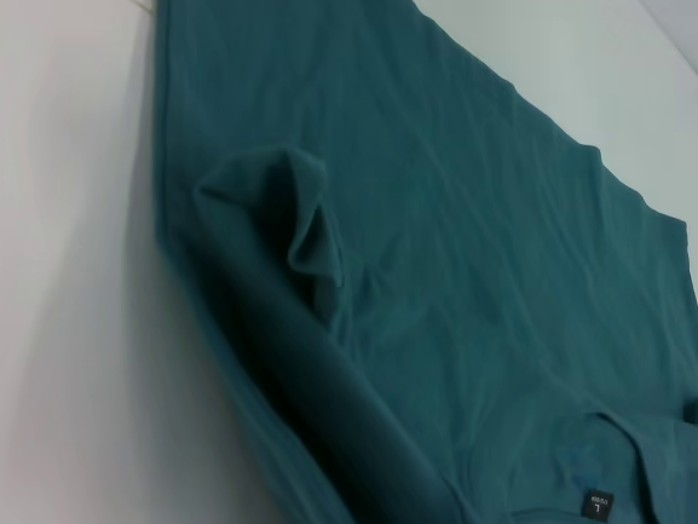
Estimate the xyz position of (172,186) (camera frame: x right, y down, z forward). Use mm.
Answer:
(-60, -26, 253)

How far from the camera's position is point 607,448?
40.9 centimetres

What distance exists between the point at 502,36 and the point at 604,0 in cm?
34.2

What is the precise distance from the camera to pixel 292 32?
1.138ft

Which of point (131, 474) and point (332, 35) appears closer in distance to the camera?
point (131, 474)

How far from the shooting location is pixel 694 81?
1006mm

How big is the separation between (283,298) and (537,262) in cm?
23.1

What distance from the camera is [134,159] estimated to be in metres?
0.252

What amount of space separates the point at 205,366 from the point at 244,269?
3.6 cm

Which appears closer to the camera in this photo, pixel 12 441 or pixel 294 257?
pixel 12 441

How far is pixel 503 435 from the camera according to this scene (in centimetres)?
34.1

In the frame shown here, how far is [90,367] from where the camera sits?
0.689 feet

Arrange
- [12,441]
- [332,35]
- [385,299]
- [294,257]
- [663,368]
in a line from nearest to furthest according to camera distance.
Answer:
[12,441], [294,257], [385,299], [332,35], [663,368]

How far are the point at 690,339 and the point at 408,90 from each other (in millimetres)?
322

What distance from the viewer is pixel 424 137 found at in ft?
1.309

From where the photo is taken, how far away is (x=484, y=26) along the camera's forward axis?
1.751 feet

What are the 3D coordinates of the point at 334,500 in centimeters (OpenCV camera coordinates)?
(-0.5, 7.6, 23.5)

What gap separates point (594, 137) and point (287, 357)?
45.1cm

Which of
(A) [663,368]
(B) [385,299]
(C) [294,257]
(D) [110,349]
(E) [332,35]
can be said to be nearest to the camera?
(D) [110,349]

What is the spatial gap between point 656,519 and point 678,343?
18.1 cm

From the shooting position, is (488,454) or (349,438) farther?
(488,454)

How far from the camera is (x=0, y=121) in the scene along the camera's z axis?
221 mm

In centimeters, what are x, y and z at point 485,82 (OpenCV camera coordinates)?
(9.0, -11.8, 48.6)
